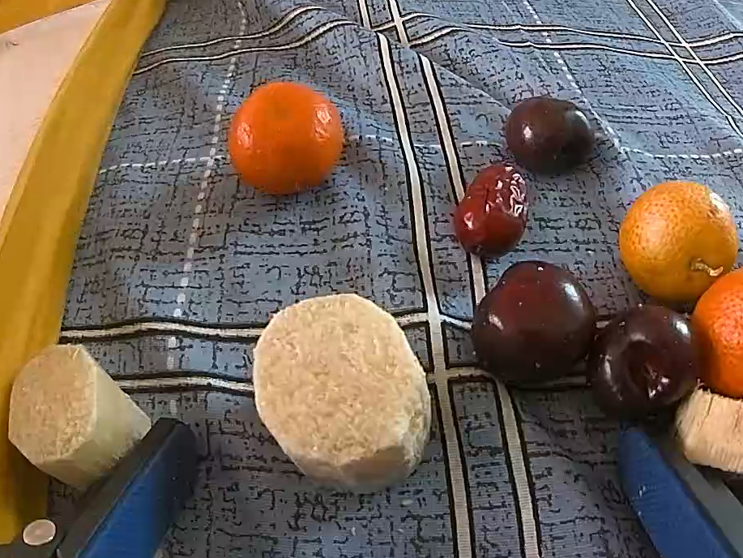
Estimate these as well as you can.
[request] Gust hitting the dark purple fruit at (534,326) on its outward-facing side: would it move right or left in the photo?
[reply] left
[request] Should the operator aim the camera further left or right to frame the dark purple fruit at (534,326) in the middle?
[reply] right
